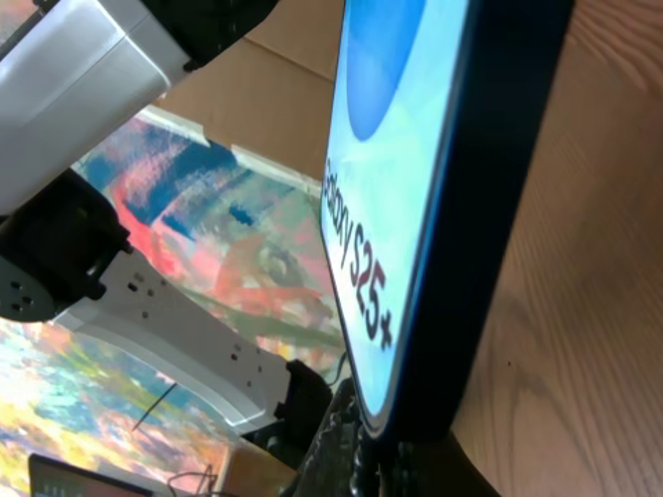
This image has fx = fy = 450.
1. How far does the surface at [180, 254] lie from the point of view of this shot? Measure in m. Round it. Number only.
1.10
2. How far does the surface at [36, 417] lie from the point of view of this shot? Measure in m. Round it. Number only.
1.42
3. How far does the surface at [318, 381] lie from the point of view of this shot? Measure in m. Round it. Number only.
0.48
4. How far does the surface at [6, 405] lie from the point of view of this shot? Measure in m. Round it. Number only.
1.40
5. How far does the surface at [607, 229] lie from the point of view of this shot? Measure in m. Round it. Number only.
0.32
6. How far does the surface at [551, 388] lie from the point of view of this shot? Measure in m. Round it. Number only.
0.32
7. distance from camera to the surface at [22, 420]? Measure in m. Round it. Number only.
1.44
